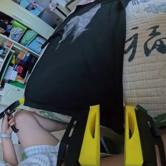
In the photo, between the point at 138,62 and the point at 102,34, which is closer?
the point at 138,62

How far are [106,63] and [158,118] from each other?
140mm

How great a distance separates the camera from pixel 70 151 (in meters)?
0.061

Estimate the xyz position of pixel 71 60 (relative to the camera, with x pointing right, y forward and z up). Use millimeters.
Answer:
(-36, 279, 63)

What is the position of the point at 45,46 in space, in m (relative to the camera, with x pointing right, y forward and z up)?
(-0.265, 0.644, 0.259)

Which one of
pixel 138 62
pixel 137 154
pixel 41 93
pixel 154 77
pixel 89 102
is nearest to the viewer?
pixel 137 154

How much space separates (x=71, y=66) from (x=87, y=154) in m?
0.234

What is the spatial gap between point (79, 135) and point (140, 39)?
183 millimetres

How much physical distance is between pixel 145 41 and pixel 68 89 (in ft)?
0.689

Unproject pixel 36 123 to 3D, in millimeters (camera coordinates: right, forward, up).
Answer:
(-246, 433, -181)

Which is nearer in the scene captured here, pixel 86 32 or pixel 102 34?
pixel 102 34

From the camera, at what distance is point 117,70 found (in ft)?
0.518

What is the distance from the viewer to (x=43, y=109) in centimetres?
37.0

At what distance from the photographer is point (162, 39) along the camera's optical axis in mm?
117

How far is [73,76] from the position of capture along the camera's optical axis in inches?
9.89

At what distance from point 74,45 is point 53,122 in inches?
16.14

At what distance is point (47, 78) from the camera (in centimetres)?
34.7

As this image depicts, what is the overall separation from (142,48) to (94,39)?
0.138 metres

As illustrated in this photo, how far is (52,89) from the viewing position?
30.9 cm

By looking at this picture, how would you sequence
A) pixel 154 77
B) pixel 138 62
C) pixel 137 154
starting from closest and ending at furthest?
pixel 137 154
pixel 154 77
pixel 138 62

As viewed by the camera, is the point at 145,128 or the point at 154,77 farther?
the point at 154,77

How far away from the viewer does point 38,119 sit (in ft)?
1.508

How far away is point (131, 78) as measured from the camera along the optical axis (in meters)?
0.134
